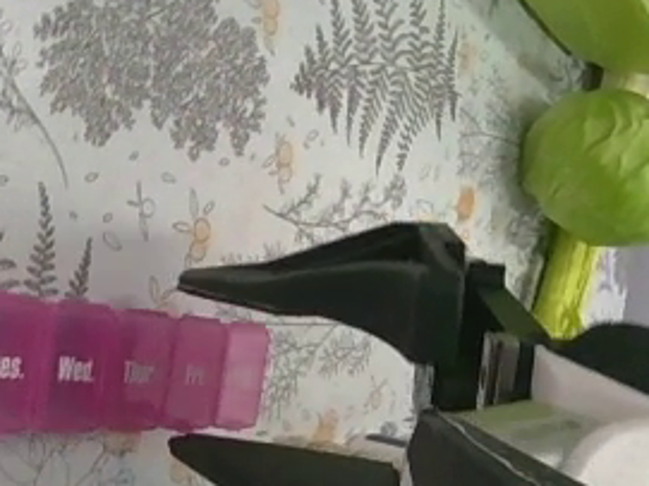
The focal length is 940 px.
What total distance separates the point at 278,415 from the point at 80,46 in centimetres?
18.7

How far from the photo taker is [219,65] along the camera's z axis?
0.36 m

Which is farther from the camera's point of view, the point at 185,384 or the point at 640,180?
the point at 640,180

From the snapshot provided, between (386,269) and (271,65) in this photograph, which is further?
(271,65)

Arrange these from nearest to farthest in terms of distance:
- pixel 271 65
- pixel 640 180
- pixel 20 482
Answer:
pixel 20 482 → pixel 271 65 → pixel 640 180

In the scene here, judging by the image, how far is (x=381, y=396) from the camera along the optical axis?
48.8cm

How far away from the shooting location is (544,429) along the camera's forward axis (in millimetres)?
210

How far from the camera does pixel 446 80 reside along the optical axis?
51.9 centimetres

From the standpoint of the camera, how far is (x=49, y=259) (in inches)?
11.41

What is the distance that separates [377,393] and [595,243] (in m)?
0.19

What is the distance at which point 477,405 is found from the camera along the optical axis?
9.63 inches

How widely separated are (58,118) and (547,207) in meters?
0.36

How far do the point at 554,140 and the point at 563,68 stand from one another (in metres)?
0.11

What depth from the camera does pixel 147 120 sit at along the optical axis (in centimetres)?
32.4

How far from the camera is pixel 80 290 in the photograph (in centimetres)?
30.3

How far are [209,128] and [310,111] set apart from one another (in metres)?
0.07

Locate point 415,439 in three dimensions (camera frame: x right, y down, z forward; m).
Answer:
(0.014, 0.032, 0.155)

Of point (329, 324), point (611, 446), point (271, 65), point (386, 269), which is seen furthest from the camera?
point (329, 324)

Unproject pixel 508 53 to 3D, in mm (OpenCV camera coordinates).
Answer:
(104, -109, 584)

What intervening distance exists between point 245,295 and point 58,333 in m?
0.06

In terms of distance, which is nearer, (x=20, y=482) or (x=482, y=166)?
(x=20, y=482)

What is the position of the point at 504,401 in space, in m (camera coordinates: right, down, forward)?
(0.042, 0.038, 0.234)

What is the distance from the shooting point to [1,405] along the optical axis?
0.815 feet
